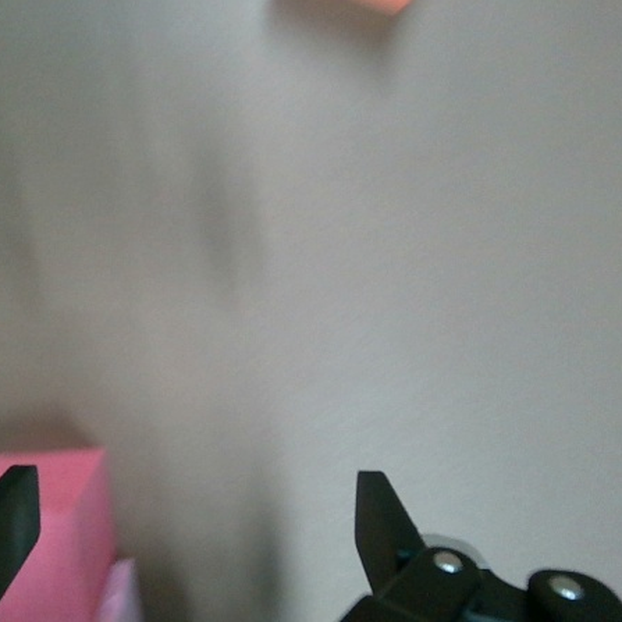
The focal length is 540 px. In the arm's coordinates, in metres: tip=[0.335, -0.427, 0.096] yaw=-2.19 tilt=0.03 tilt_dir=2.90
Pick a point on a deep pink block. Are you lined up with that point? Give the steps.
Deep pink block: pixel (63, 576)
Where the gripper would land: (209, 394)
Gap right in the image ≈ -0.057 m
Gap up in the image ≈ -0.051 m
Image right, in the arm's axes = (cos(yaw), sin(yaw)) = (cos(-2.19), sin(-2.19)) = (-0.580, -0.814)
Image up, in the arm's axes = (-sin(yaw), cos(yaw)) = (0.814, -0.580)
Move = gap right × image right + gap up × image up = -0.057 × (-0.580, -0.814) + (-0.051) × (0.814, -0.580) = (-0.008, 0.076) m
Target = tip + move = (0.335, -0.427) + (-0.008, 0.076) = (0.327, -0.351) m
Length of the move = √((-0.008)² + 0.076²) = 0.076 m
Lined up (within 0.02 m)? 0.076 ≥ 0.02, so no
